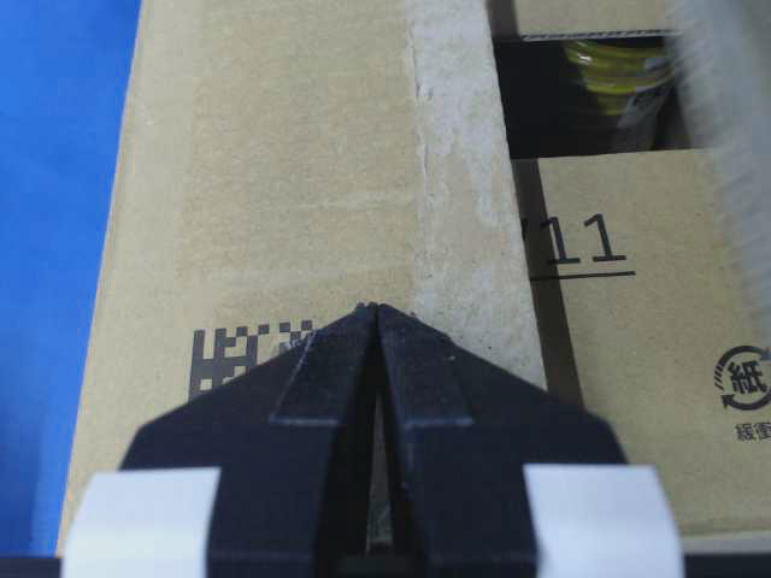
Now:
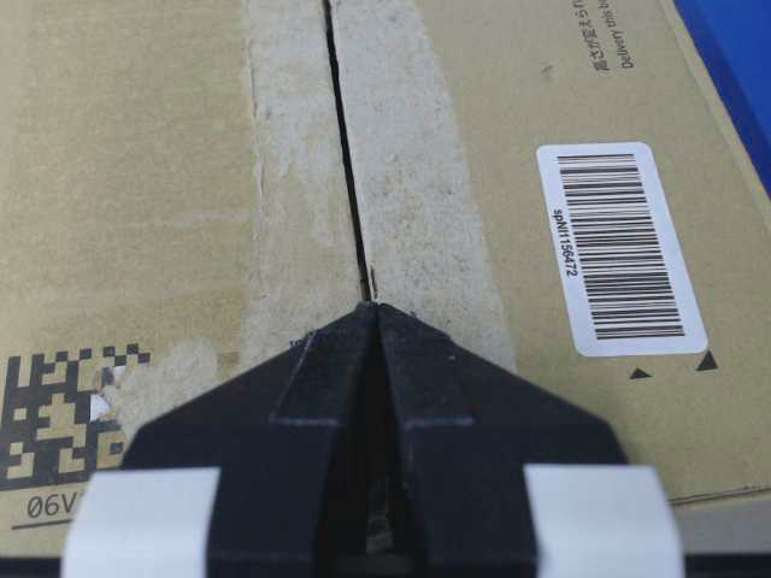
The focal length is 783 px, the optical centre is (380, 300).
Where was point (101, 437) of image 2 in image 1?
hidden
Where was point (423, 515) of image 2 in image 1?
on the gripper
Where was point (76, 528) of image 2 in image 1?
on the gripper
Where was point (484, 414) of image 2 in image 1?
on the gripper
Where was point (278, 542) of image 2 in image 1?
on the gripper
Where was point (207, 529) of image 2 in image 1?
on the gripper
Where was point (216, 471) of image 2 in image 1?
on the gripper
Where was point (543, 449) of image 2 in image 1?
on the gripper
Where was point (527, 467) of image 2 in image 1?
on the gripper
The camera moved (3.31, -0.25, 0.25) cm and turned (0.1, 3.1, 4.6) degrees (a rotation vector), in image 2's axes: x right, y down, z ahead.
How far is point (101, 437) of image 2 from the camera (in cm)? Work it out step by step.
In image 1: hidden, so can't triangulate
Estimated depth ≈ 16.6 cm
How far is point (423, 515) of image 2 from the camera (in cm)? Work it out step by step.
In image 1: it moves with the camera, so can't triangulate
Estimated depth ≈ 7.6 cm
